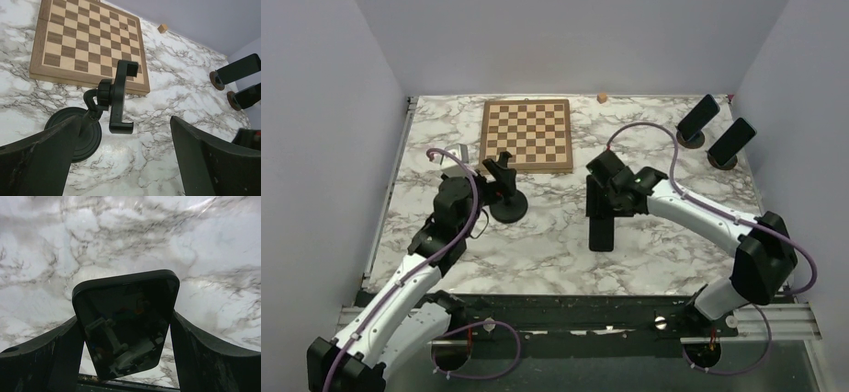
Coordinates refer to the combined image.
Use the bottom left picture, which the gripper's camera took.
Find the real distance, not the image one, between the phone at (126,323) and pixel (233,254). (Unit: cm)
16.2
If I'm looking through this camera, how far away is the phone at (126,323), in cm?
13.7
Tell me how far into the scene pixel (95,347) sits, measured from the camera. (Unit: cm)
14.7
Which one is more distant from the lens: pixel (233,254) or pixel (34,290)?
pixel (34,290)
